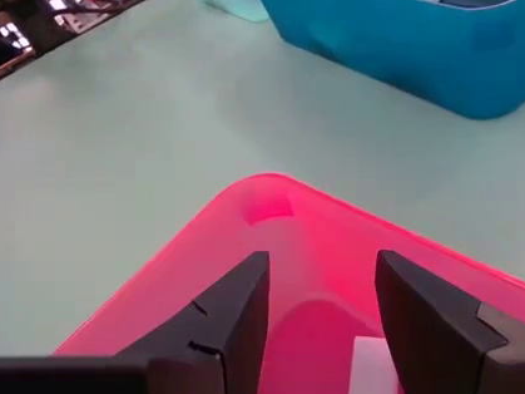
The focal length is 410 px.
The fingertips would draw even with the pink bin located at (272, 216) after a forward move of fifty-one millimetres.
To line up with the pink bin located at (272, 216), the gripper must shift left.
